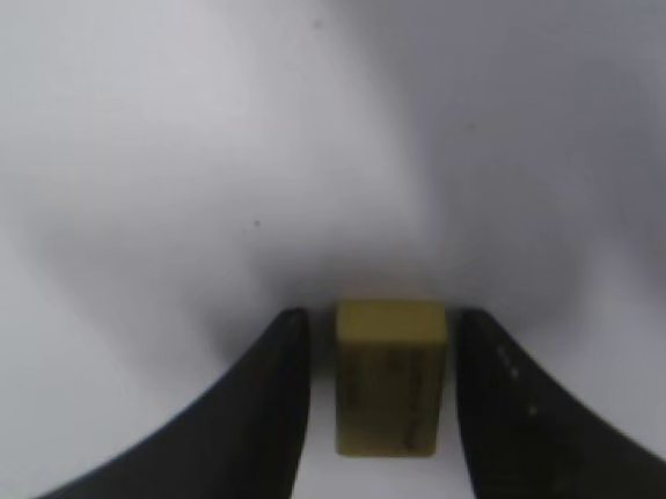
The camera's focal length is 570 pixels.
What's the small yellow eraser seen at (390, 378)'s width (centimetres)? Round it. The small yellow eraser seen at (390, 378): about 2cm.
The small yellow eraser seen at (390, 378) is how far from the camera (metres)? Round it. It's about 0.11m away.
